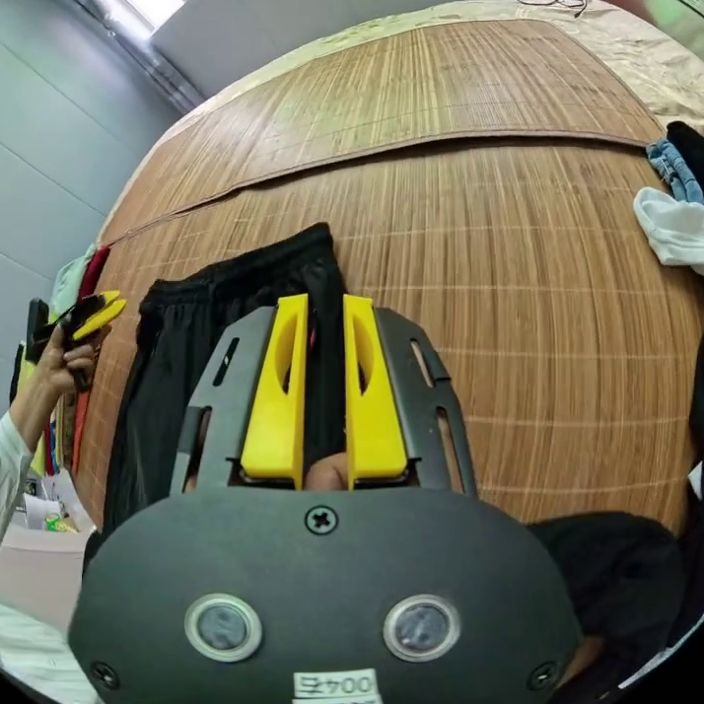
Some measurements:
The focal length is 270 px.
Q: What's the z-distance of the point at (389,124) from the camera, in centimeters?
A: Roughly 34 centimeters.
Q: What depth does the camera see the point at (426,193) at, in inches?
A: Roughly 11 inches.
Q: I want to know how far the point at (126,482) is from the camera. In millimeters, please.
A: Roughly 355 millimeters.
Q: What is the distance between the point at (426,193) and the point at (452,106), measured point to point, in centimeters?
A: Roughly 20 centimeters.
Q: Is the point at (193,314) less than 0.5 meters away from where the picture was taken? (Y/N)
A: Y.
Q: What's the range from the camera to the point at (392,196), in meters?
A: Roughly 0.31 meters.
